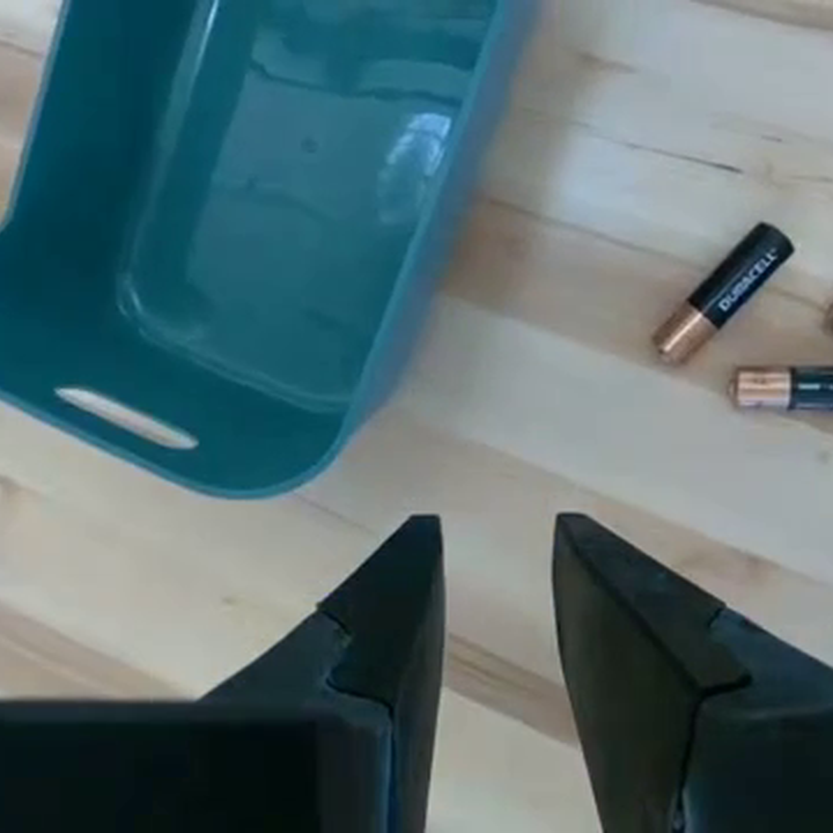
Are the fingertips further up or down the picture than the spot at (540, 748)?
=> up
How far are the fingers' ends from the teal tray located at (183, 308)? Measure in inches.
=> 8.0
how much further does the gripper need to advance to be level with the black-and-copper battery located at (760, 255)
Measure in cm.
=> 12.8
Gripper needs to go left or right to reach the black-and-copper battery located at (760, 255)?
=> right
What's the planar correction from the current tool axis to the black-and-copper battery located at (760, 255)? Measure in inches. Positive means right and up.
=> [3.5, 1.0]
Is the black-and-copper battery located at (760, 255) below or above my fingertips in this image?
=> above
